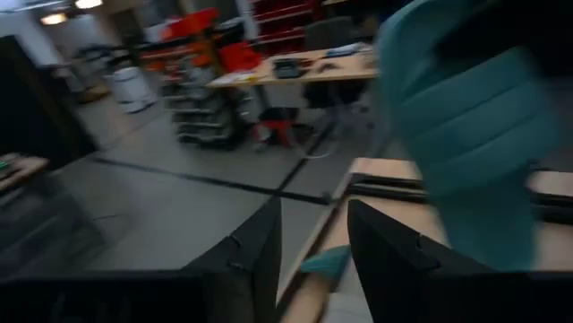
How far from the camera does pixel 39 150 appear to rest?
3.763 meters

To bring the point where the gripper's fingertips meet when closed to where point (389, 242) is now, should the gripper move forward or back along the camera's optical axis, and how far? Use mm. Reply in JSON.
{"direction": "back", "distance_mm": 39}

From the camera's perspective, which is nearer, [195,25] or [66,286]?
[66,286]

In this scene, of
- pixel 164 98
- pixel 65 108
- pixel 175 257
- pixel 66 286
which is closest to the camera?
pixel 66 286

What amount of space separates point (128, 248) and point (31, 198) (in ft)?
2.653

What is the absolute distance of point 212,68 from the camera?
291.6cm

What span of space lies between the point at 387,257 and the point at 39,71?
4924mm

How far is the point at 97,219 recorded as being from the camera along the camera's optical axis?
286.2cm

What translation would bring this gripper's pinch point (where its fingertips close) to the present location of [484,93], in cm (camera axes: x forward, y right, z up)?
(7.3, 11.5, 6.4)

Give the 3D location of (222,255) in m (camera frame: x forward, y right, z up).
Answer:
(0.064, -0.015, -0.020)

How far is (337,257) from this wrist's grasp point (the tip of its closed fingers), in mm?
543

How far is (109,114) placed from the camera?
5.475 meters

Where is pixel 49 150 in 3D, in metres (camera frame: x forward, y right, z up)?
(3.853, -3.207, 0.187)

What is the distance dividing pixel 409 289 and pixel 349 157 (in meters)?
2.615

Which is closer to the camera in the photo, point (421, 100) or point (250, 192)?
point (421, 100)

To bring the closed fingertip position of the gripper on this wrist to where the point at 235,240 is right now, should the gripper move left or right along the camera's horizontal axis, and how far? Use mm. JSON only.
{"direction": "left", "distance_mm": 23}

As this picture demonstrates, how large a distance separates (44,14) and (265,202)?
15.620ft

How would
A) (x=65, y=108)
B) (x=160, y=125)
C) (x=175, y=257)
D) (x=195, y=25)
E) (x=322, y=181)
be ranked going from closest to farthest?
(x=175, y=257) → (x=322, y=181) → (x=195, y=25) → (x=65, y=108) → (x=160, y=125)

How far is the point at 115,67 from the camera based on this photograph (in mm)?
5062

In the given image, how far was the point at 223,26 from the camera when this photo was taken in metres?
2.979

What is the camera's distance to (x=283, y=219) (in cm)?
219.1

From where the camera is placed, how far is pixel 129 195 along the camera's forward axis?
3.117 metres

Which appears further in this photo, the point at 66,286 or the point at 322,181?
the point at 322,181

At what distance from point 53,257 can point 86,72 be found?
3.728 metres

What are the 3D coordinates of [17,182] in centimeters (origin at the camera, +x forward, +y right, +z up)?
(187.0, -176.5, -11.9)

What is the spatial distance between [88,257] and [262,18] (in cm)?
280.3

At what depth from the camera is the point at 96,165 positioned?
4.043 meters
